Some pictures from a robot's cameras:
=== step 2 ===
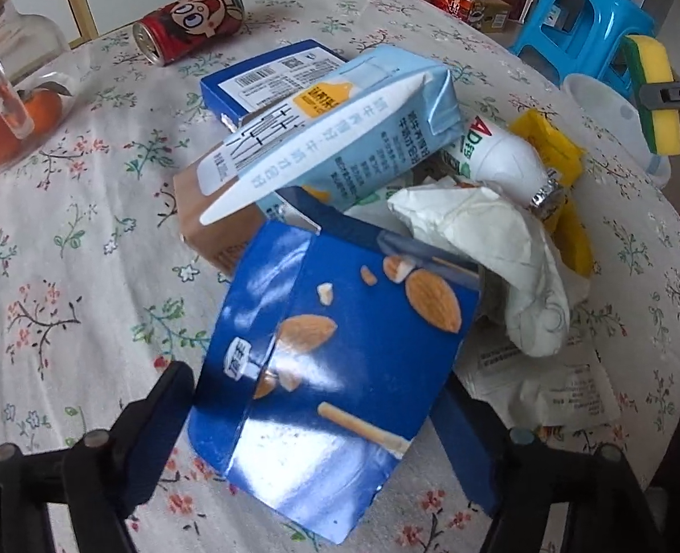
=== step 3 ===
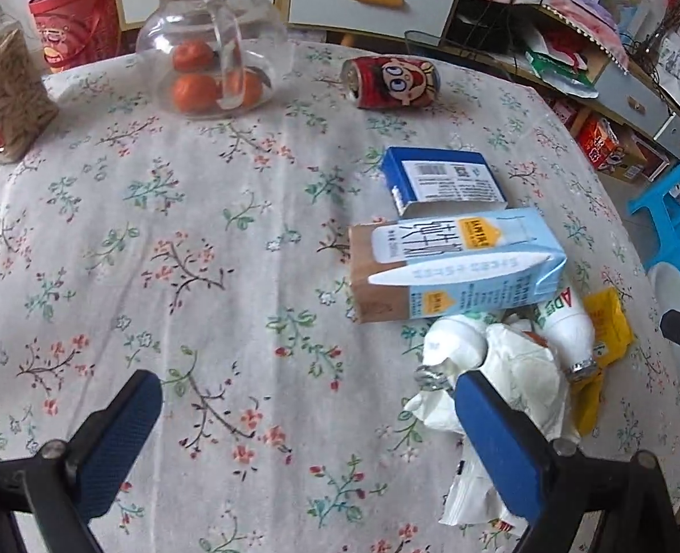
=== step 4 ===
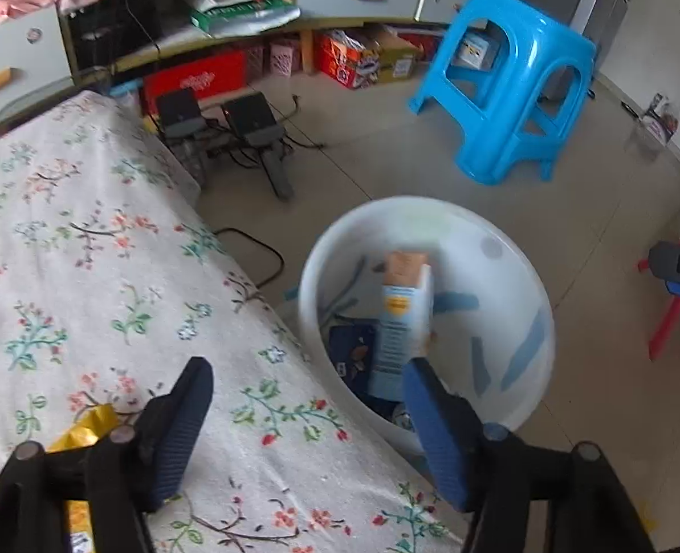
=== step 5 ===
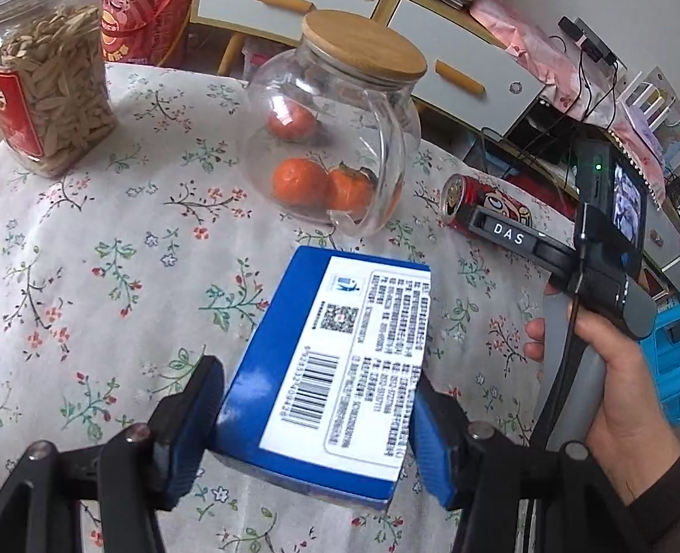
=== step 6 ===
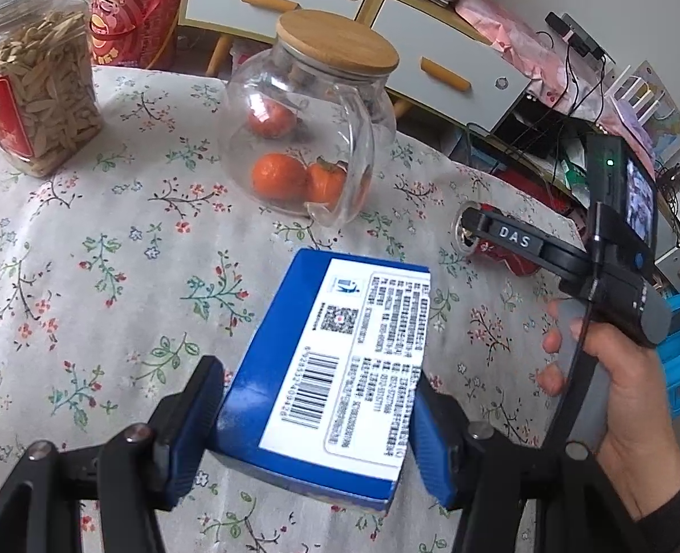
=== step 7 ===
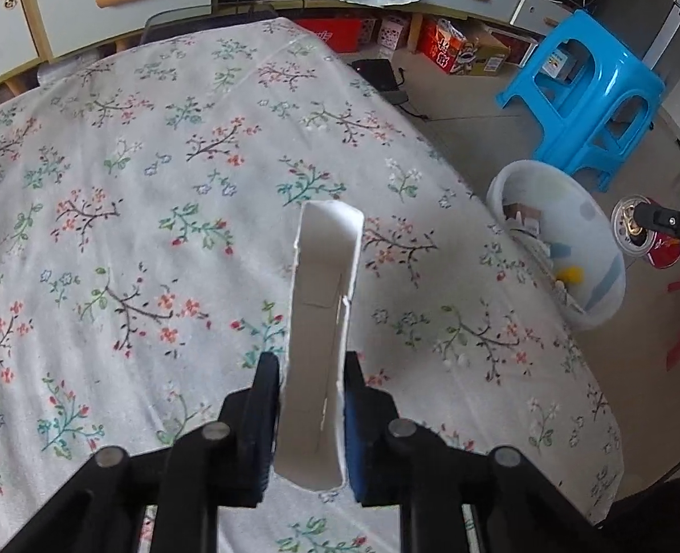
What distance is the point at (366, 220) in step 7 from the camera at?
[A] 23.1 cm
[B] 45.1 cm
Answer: A
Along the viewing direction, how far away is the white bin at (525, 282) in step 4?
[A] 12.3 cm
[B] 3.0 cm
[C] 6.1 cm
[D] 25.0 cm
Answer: D
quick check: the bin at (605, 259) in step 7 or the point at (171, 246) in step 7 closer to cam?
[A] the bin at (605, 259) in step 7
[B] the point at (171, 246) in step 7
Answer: B
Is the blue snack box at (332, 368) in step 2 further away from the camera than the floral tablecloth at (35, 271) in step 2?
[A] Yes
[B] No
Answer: B
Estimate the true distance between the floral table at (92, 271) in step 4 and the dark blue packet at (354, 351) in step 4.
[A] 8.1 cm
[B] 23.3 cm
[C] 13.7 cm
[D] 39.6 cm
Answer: B
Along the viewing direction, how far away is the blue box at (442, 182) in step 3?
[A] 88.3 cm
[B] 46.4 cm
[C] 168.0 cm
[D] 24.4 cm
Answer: D
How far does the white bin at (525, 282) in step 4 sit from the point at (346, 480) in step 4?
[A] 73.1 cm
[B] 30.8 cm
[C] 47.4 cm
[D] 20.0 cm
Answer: D
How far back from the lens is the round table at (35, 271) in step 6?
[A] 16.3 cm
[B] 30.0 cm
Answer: A
